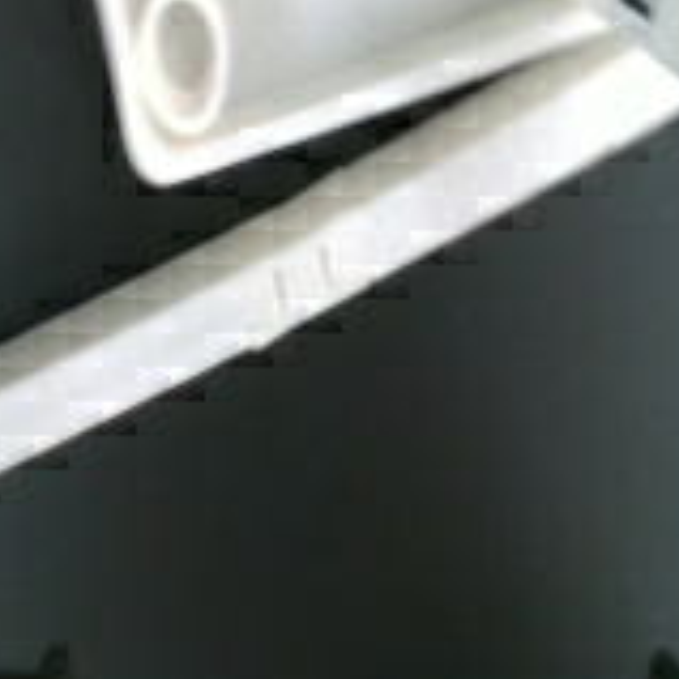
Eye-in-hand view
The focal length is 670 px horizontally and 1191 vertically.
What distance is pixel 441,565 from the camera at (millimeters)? Depth: 369 millimeters.
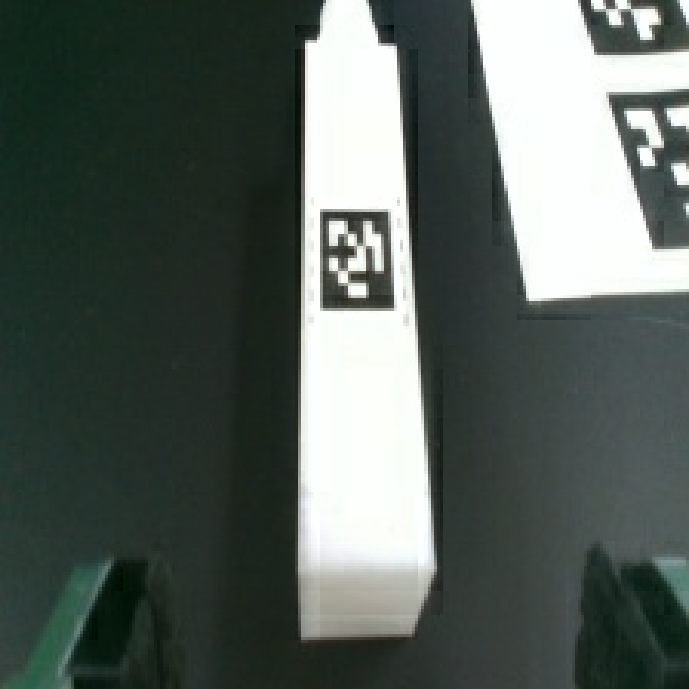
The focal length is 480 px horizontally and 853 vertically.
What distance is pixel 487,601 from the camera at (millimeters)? Depth: 137 millimeters.
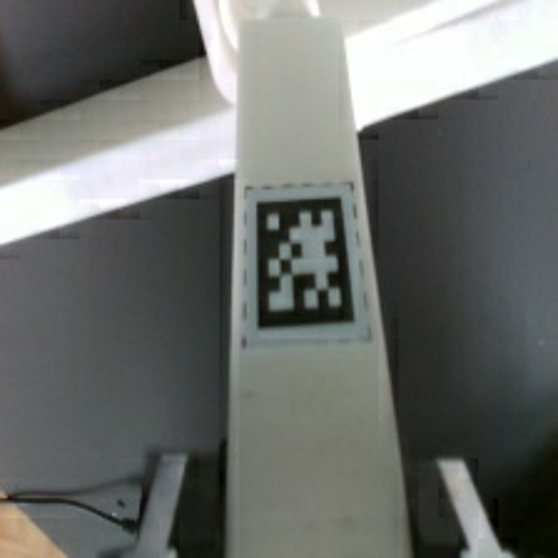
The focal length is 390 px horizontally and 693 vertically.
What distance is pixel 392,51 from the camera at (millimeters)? Depth: 171 millimeters.
